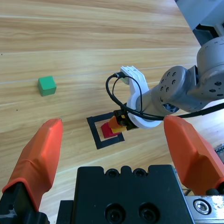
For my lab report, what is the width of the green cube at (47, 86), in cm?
roughly 5.1 centimetres
